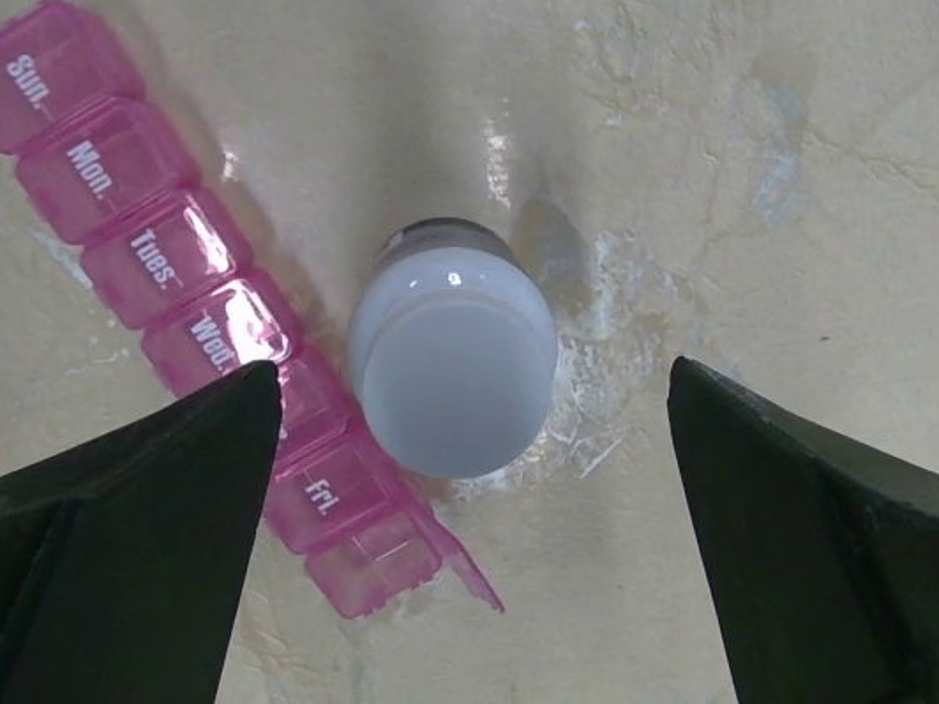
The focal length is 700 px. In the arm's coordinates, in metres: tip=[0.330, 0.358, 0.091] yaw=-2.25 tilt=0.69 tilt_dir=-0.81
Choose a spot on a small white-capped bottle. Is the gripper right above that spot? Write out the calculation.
Small white-capped bottle: at (452, 332)
Going straight down, the gripper lands at: (473, 374)
Offset right in the image ≈ -0.005 m
Offset up in the image ≈ 0.013 m
Image right, in the arm's axes = (cos(yaw), sin(yaw)) = (cos(-2.25), sin(-2.25)) = (-0.628, -0.778)
Image up, in the arm's axes = (-sin(yaw), cos(yaw)) = (0.778, -0.628)
Move = offset right * image right + offset up * image up = -0.005 * (-0.628, -0.778) + 0.013 * (0.778, -0.628) = (0.013, -0.004) m
New position = tip + move = (0.330, 0.358) + (0.013, -0.004) = (0.343, 0.354) m
Length of the move = sqrt(0.013^2 + (-0.004)^2) = 0.014 m
Lined up (within 0.02 m)? 0.014 < 0.02, so yes
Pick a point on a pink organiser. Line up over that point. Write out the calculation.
Pink organiser: at (106, 173)
Going straight down, the gripper lands at: (473, 374)
Offset right in the image ≈ -0.094 m
Offset up in the image ≈ 0.042 m
Image right, in the arm's axes = (cos(yaw), sin(yaw)) = (cos(-2.25), sin(-2.25)) = (-0.628, -0.778)
Image up, in the arm's axes = (-sin(yaw), cos(yaw)) = (0.778, -0.628)
Move = offset right * image right + offset up * image up = -0.094 * (-0.628, -0.778) + 0.042 * (0.778, -0.628) = (0.092, 0.047) m
New position = tip + move = (0.330, 0.358) + (0.092, 0.047) = (0.422, 0.405) m
Length of the move = sqrt(0.092^2 + 0.047^2) = 0.103 m
Lined up already (within 0.02 m)? 0.103 >= 0.02, so no
